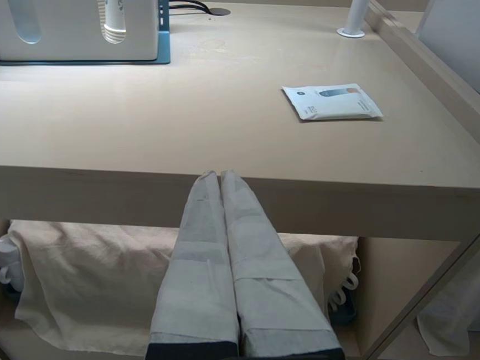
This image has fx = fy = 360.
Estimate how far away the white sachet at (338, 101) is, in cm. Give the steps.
Actual span ≈ 12.1 cm
Endpoints: (291, 103), (372, 100)
Apparent span = √((372 - 291)² + (103 - 100)²) = 81 px
Depth = focal length × actual span / apparent span = 360 × 12.1 / 81 = 53.8 cm
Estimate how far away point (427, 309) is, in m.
0.800
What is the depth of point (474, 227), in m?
0.469
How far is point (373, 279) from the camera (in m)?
0.730
